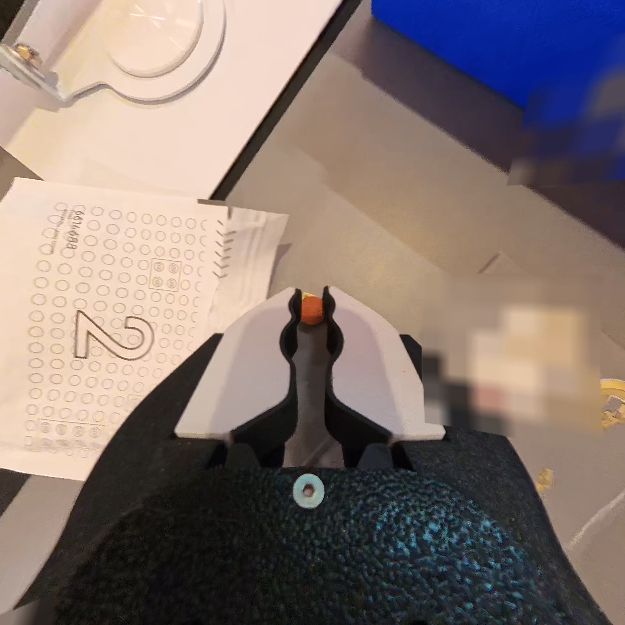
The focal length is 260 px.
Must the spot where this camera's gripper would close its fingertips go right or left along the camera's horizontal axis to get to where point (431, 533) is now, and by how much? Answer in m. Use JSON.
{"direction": "right", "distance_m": 0.021}

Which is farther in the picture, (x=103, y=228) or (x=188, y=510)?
(x=103, y=228)

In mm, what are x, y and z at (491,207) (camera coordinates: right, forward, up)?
(94, 137, 55)

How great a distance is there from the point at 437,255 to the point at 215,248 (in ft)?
0.406

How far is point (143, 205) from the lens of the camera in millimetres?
151

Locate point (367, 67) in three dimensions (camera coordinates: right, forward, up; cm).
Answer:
(3.0, 14.5, 13.5)

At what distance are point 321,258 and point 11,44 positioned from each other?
9.55 inches

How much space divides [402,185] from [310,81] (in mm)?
80

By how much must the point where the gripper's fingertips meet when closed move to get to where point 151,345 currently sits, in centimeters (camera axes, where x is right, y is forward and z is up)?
(-9.3, 1.0, -3.0)

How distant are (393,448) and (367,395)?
0.014 meters

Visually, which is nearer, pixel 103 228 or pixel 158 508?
pixel 158 508

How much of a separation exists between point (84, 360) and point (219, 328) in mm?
79

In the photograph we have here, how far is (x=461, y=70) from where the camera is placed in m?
0.136

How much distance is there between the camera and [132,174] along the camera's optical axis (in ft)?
0.517

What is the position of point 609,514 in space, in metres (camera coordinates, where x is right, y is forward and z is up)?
(0.147, 0.130, -0.100)

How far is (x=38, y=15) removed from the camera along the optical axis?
0.164m

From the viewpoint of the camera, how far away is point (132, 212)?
15.1cm

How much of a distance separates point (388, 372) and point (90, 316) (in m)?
0.162

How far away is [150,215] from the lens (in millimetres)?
151

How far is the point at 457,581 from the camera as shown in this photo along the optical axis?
0.129 ft

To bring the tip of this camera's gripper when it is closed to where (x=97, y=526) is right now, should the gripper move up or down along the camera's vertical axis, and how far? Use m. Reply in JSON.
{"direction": "down", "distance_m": 0.050}

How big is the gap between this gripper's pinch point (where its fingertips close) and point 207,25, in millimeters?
161

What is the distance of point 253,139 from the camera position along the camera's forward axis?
0.153 meters

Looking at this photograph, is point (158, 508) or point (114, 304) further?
point (114, 304)

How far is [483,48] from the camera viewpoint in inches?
4.74
